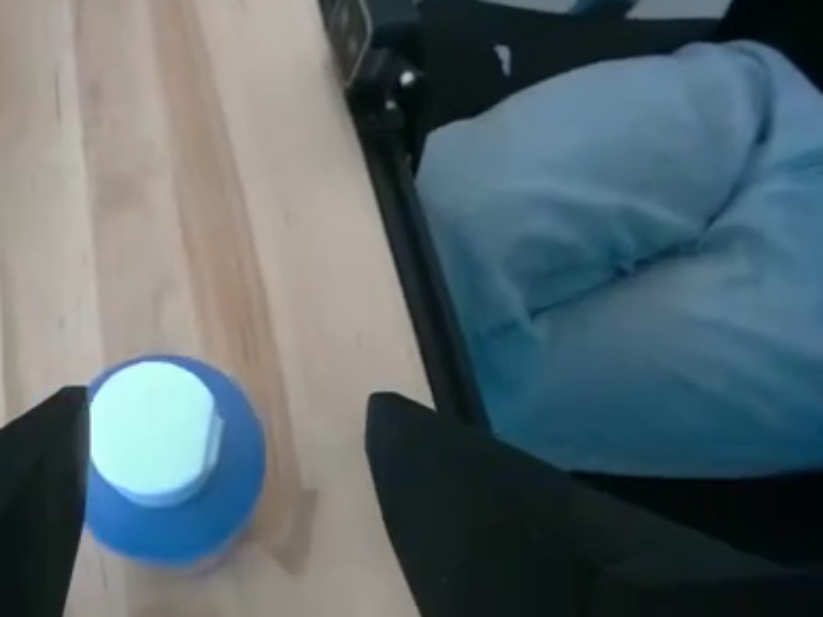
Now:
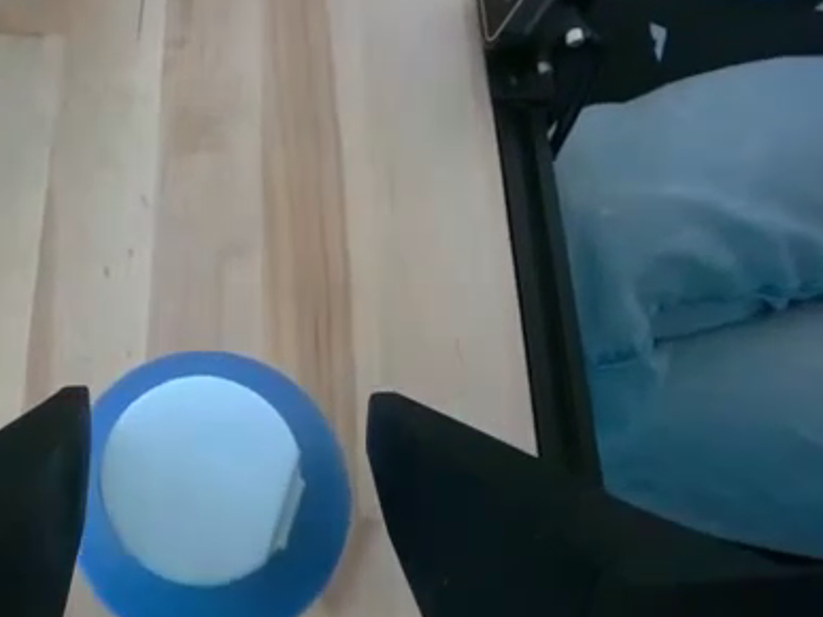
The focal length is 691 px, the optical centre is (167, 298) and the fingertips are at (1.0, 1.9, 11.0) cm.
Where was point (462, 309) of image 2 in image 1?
[359, 308]
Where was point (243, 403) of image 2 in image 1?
[178, 379]
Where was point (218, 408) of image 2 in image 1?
[161, 383]
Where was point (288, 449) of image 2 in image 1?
[209, 400]
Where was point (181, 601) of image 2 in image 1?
[156, 520]
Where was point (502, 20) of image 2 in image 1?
[352, 70]
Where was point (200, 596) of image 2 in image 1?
[165, 516]
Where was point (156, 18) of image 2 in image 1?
[71, 102]
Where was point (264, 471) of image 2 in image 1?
[196, 416]
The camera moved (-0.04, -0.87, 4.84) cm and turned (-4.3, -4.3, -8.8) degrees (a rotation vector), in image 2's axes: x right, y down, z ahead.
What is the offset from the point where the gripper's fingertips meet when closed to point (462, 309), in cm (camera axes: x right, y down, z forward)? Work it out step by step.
Match in image 1: (359, 308)
Lens distortion: small
With the camera's turn undone = (359, 308) rotated by (4.3, 4.3, 8.8) degrees = (416, 290)
Parallax in x = 416 - 462 = -46 px
Pixels from centre = 416 - 167 = 249 px
Depth = (focal length * move right - pixels from centre * move ahead) / parallax = (691 * (-0.04) - 249 * 4.84) / (-46) = (-27.64 - 1205.16) / (-46) = -1232.8 / (-46) = 26.8 cm
Right of the camera = (x - centre x) * depth / focal length = (462 - 167) * 26.8 / 691 = 11.4 cm
Down from the camera = (y - centre y) * depth / focal length = (309 - 298) * 26.8 / 691 = 0.4 cm
Offset = (right, down, depth) - fingertips = (11.4, 0.4, 26.8) - (1.0, 1.9, 11.0) = (10.4, -1.5, 15.8) cm
Would the fingertips close on that exact spot? no
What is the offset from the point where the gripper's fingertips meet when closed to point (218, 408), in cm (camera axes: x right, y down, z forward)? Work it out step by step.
Match in image 1: (161, 383)
Lens distortion: small
With the camera's turn undone = (161, 383) rotated by (4.3, 4.3, 8.8) degrees = (204, 333)
Parallax in y = 333 - 408 = -75 px
Pixels from centre = 333 - 298 = 35 px
Depth = (focal length * move down - pixels from centre * move ahead) / parallax = (691 * (-0.87) - 35 * 4.84) / (-75) = (-601.17 - 169.4) / (-75) = -770.57 / (-75) = 10.3 cm
Right of the camera = (x - centre x) * depth / focal length = (218 - 167) * 10.3 / 691 = 0.8 cm
Down from the camera = (y - centre y) * depth / focal length = (408 - 298) * 10.3 / 691 = 1.6 cm
Offset = (right, down, depth) - fingertips = (0.8, 1.6, 10.3) - (1.0, 1.9, 11.0) = (-0.2, -0.3, -0.7) cm
Would the fingertips close on that exact spot? yes
